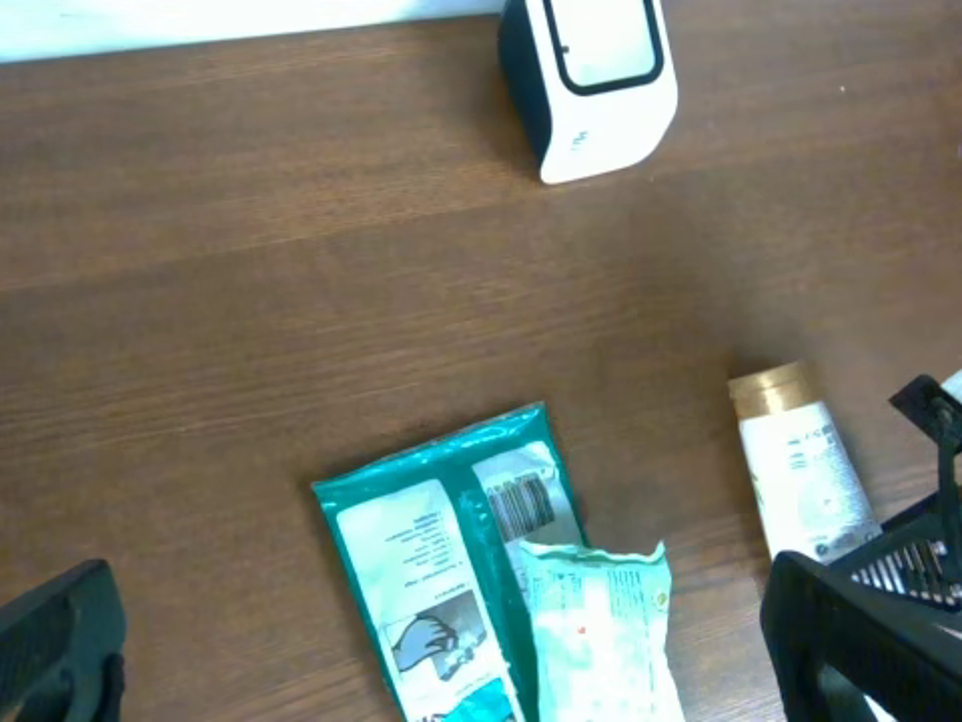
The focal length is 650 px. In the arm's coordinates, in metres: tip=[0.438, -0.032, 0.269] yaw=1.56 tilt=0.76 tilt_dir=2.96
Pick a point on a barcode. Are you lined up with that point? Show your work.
Barcode: at (518, 498)
Where the gripper would land if lowered vertically: (363, 565)
Error right in the image ~ 0.085 m
Error up in the image ~ 0.037 m
Image right, in the arm's axes = (cos(yaw), sin(yaw)) = (cos(1.56), sin(1.56)) = (0.011, 1.000)
Image up, in the arm's axes = (-sin(yaw), cos(yaw)) = (-1.000, 0.011)
Move = error right * image right + error up * image up = 0.085 * (0.011, 1.000) + 0.037 * (-1.000, 0.011) = (-0.036, 0.085) m
Target = tip + move = (0.438, -0.032) + (-0.036, 0.085) = (0.402, 0.053) m
Length of the move = sqrt((-0.036)**2 + 0.085**2) = 0.092 m
Lined up (within 0.02 m)? 0.092 >= 0.02, so no
